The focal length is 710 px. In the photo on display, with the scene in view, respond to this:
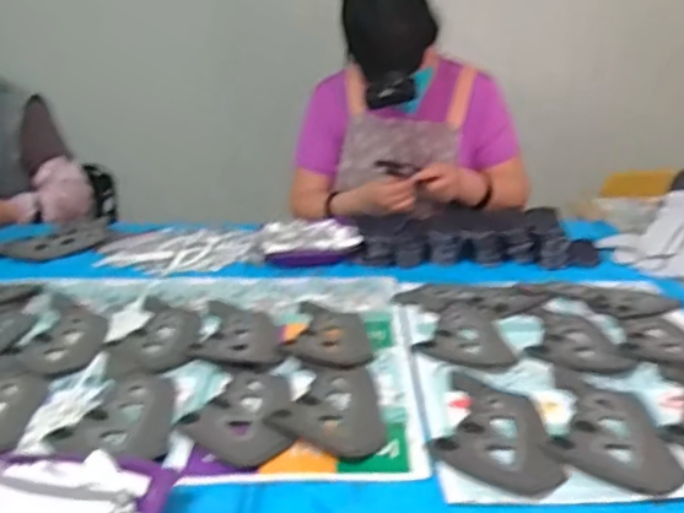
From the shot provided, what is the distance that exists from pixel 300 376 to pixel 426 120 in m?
0.915

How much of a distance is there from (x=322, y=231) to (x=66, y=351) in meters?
0.487

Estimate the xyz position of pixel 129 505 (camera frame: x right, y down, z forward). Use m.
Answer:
(-0.173, 0.203, 0.570)

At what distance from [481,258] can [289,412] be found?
57.0 cm

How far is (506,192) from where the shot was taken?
1.584 m

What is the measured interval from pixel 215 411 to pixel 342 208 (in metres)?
0.825

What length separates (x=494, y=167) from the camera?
1583 mm

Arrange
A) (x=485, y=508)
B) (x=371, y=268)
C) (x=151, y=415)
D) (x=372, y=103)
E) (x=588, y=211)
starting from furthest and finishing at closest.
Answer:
(x=588, y=211) → (x=372, y=103) → (x=371, y=268) → (x=151, y=415) → (x=485, y=508)

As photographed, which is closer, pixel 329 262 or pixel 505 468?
pixel 505 468

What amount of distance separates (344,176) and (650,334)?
2.777ft

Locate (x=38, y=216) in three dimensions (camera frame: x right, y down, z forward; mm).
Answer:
(-672, -87, 1578)

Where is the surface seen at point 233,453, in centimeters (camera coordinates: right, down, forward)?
(-10.4, 19.1, 67.8)

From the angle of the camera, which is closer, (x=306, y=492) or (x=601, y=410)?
(x=306, y=492)

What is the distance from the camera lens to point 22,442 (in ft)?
2.270

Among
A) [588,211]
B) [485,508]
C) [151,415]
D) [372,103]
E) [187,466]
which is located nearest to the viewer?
[485,508]

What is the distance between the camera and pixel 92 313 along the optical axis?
99.9 cm

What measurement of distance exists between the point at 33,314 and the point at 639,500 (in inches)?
31.38

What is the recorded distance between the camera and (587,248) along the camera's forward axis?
1287 millimetres

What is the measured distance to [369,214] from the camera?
4.769 ft

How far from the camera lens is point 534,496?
60.6 centimetres

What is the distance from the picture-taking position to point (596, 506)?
23.40 inches

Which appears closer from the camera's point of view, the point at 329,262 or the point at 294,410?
the point at 294,410

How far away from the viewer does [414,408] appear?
74.7cm
